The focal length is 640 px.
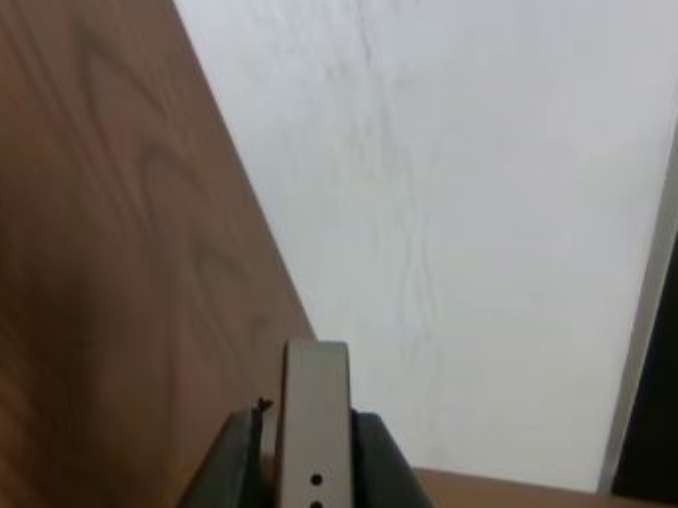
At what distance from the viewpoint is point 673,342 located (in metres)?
0.851

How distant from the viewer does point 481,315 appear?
708 mm

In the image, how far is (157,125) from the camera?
46.9cm

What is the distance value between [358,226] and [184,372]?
0.219m

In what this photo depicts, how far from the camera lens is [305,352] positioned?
0.090m

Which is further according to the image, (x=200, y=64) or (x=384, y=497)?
(x=200, y=64)

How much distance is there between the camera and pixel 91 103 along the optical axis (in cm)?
39.9

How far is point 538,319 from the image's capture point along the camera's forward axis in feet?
2.265

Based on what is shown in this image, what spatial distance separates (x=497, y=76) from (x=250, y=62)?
19.4 cm

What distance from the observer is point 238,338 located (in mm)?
622

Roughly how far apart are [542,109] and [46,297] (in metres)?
0.370

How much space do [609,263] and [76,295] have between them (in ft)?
1.517

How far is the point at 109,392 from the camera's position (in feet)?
1.445

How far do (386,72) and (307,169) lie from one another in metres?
0.136

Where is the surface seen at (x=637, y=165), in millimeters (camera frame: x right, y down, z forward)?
(234, -70, 506)

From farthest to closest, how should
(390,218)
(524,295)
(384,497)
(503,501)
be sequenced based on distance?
(503,501)
(524,295)
(390,218)
(384,497)

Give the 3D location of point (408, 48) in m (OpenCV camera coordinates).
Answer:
(0.051, -0.151, 0.467)

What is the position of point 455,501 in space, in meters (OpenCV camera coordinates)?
(0.179, 0.381, 1.015)

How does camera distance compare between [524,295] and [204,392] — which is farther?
[524,295]

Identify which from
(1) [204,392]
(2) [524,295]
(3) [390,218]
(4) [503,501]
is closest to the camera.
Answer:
(1) [204,392]

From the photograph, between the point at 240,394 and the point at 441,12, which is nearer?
the point at 441,12

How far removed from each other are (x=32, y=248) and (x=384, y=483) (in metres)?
0.343

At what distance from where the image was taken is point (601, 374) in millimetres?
744
